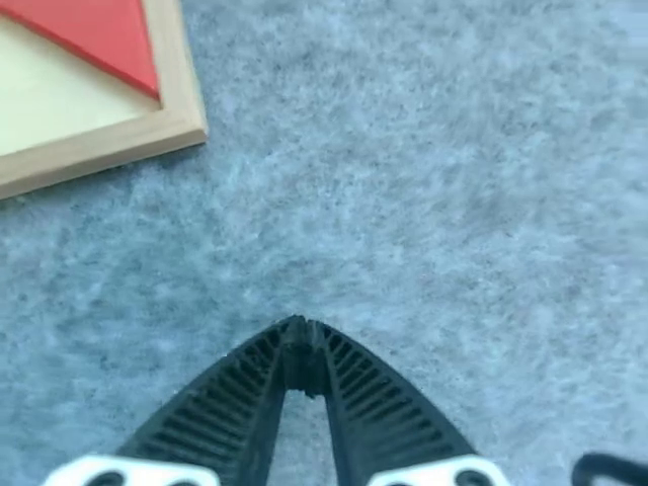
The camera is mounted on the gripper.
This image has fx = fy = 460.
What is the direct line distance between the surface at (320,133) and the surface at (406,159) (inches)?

1.1 in

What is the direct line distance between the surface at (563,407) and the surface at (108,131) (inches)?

6.1 in

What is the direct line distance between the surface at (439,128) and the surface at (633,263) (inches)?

2.7 in

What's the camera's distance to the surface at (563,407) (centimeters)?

13.0 cm

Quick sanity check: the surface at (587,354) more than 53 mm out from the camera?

yep

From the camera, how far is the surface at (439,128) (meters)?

0.142 m

